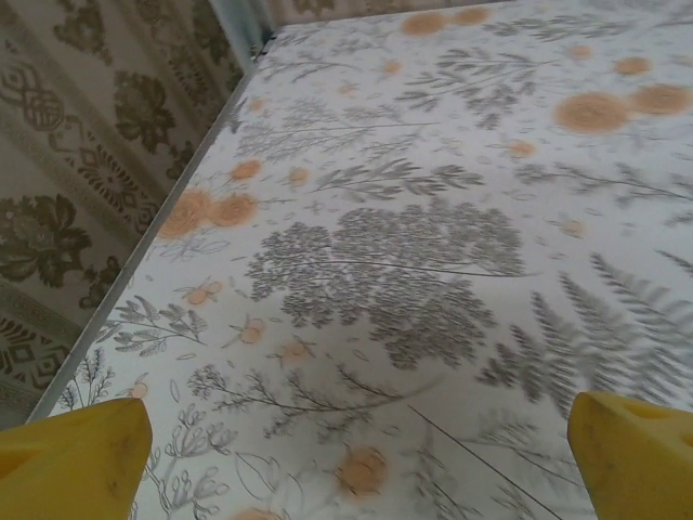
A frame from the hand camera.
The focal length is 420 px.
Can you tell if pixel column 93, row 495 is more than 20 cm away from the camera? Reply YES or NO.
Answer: NO
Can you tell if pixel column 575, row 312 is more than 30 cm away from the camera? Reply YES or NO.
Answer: NO
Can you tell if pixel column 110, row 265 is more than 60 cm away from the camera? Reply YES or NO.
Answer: NO
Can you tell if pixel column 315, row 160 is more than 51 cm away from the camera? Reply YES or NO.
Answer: NO
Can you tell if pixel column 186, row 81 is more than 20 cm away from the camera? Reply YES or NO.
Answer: YES
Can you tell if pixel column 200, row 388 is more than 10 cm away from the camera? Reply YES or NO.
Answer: YES
